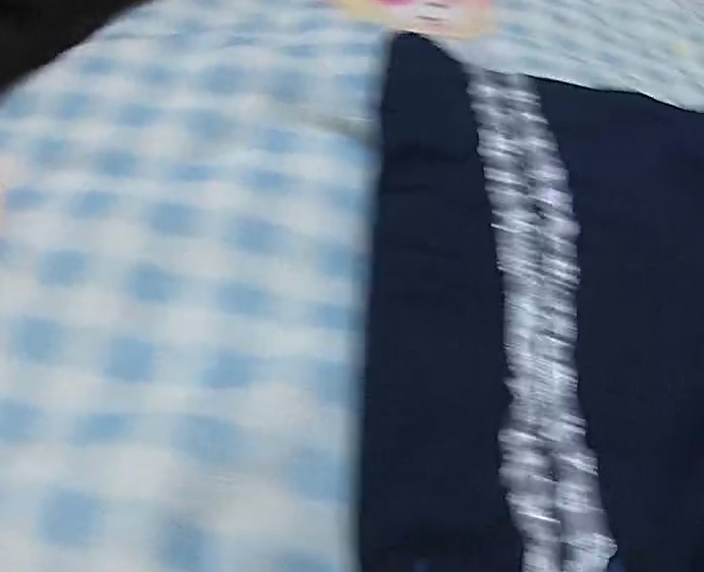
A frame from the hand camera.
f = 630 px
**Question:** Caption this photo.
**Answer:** Dark fabric on blue checks

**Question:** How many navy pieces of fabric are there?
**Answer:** There is one navy piece of fabric.

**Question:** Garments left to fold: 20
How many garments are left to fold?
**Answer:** 20 garments

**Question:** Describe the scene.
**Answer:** A dark navy piece of fabric with a ruffled, whitish-grey strip running down it lies on a light blue and white checked cloth. Part of a pink and yellow design shows at the top edge, and the upper left corner is dark. The picture is blurry.

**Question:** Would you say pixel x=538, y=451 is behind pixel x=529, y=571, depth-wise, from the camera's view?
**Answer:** yes

